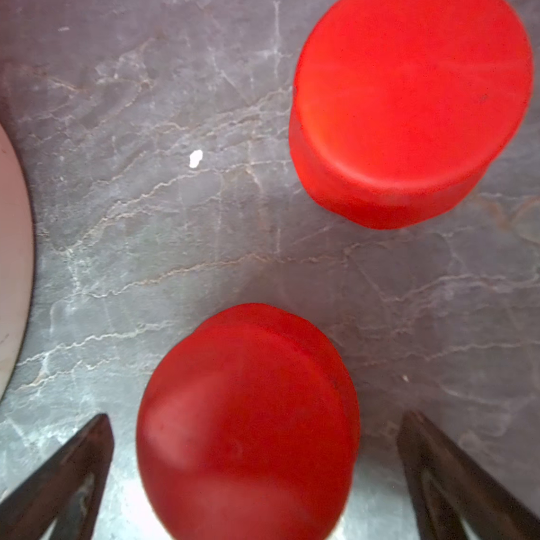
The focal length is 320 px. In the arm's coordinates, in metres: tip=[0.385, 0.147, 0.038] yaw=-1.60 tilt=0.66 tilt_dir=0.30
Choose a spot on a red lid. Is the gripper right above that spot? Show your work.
Red lid: at (414, 79)
Going straight down, the gripper lands at: (255, 435)
Error right in the image ≈ 0.047 m
Error up in the image ≈ 0.094 m
Image right, in the arm's axes = (cos(yaw), sin(yaw)) = (cos(-1.60), sin(-1.60)) = (-0.029, -1.000)
Image up, in the arm's axes = (-sin(yaw), cos(yaw)) = (1.000, -0.029)
Move = error right × image right + error up × image up = 0.047 × (-0.029, -1.000) + 0.094 × (1.000, -0.029) = (0.093, -0.050) m
Goal = tip + move = (0.385, 0.147) + (0.093, -0.050) = (0.478, 0.097) m
Distance to move = √(0.093² + (-0.050)²) = 0.106 m
Lined up (within 0.02 m)? 0.106 ≥ 0.02, so no
